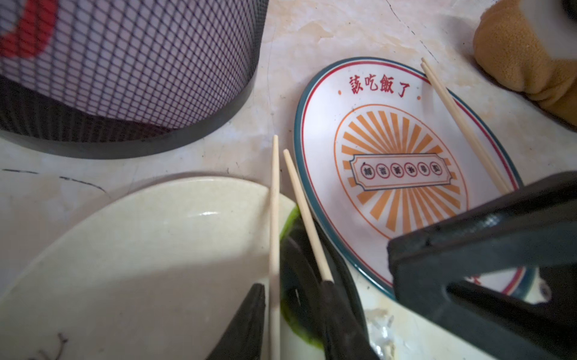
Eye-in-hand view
- Determine the axial distance between the fingertips and the cream plate @ (141, 249).
- 0.5 inches
- Find the gripper-frame vertical offset from the pointing axis to the cream plate @ (141, 249).
- Up by 0.5 inches
- Measure the sideways offset of the cream plate @ (141, 249) from the jaws.
- Left by 2.9 inches
- To reach the white sunburst plate @ (400, 175), how far do I go left or right, up or down, forward or back?
- Right by 3.5 inches, up by 0.6 inches, forward by 3.4 inches
